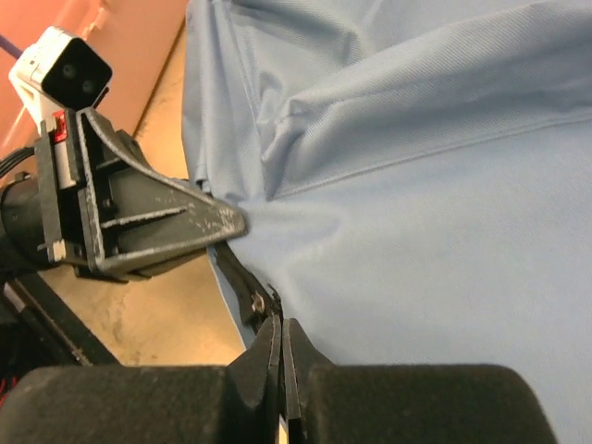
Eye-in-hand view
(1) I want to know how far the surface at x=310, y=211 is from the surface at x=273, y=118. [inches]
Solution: The real-world distance between the surface at x=310, y=211 and the surface at x=273, y=118 is approximately 2.5 inches.
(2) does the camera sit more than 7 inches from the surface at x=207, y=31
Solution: yes
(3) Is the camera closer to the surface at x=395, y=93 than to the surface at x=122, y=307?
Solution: yes
